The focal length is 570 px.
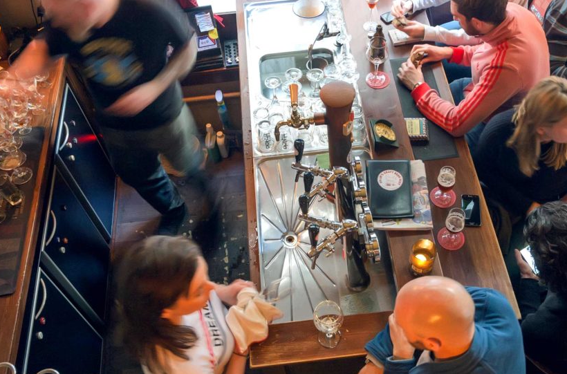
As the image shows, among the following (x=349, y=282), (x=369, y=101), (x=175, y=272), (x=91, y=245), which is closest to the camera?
(x=175, y=272)

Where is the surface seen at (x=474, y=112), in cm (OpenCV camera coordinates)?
(92, -36, 265)

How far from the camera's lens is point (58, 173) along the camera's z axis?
116 inches

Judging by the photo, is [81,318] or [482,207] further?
[81,318]

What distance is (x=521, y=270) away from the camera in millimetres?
2613

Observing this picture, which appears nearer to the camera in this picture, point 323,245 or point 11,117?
point 323,245

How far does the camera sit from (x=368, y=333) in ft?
7.12

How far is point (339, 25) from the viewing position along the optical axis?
3282mm

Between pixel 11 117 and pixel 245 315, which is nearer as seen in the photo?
pixel 245 315

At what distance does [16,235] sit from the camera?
102 inches

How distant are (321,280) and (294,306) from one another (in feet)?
0.50

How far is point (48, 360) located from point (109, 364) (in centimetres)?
72

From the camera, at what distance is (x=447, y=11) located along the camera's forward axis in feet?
12.2

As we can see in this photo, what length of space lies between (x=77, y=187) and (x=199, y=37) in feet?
4.15

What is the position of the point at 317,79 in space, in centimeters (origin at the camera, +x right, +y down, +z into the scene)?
(19, -58, 306)

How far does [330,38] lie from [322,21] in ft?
0.83

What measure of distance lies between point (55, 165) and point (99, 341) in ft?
3.30

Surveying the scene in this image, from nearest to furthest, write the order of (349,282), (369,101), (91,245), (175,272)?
(175,272), (349,282), (369,101), (91,245)

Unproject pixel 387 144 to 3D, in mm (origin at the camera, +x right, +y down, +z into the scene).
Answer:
(488, -199, 2612)

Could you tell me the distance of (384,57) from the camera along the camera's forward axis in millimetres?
2900

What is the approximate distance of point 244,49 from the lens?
332 centimetres

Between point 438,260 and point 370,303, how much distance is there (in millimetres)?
330

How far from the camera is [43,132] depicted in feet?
9.60
